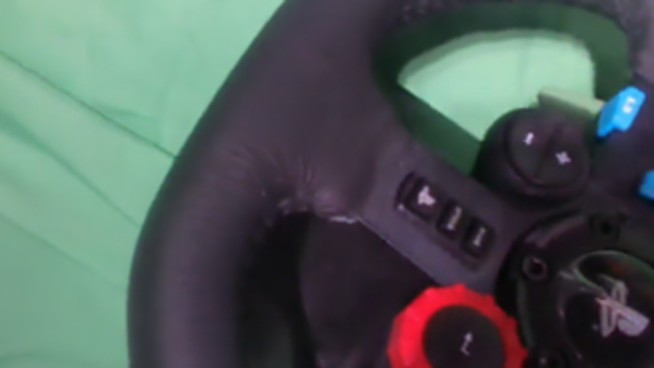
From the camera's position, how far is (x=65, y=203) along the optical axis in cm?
46.3

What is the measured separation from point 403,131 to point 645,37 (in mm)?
96

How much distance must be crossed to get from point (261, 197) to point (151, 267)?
35 millimetres

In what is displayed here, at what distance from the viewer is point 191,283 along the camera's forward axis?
0.214 metres

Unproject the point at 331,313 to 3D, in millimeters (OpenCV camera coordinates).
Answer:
(1, 40, 280)

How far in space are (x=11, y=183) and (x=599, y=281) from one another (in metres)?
0.318

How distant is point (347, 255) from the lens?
265 millimetres

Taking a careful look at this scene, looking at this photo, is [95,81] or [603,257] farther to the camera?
[95,81]

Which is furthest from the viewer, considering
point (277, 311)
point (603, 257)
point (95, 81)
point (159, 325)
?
point (95, 81)

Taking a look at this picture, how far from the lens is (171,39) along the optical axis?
44.1cm

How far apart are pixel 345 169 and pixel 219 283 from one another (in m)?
0.053

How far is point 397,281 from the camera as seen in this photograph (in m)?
0.259

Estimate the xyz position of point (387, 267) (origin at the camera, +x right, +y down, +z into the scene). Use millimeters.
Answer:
(17, 24, 259)

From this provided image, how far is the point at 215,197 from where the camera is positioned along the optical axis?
22.4cm

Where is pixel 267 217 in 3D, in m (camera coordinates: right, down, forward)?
(-0.016, 0.009, 0.235)

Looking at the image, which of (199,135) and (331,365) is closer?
(199,135)

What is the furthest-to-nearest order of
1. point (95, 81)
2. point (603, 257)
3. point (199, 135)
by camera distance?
point (95, 81), point (603, 257), point (199, 135)

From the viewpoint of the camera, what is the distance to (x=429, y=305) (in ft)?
0.785

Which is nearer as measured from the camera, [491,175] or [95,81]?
[491,175]

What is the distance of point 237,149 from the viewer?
0.232 metres

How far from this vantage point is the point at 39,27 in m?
0.453

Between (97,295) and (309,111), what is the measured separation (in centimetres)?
26.7

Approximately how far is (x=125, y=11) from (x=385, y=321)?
0.247 m
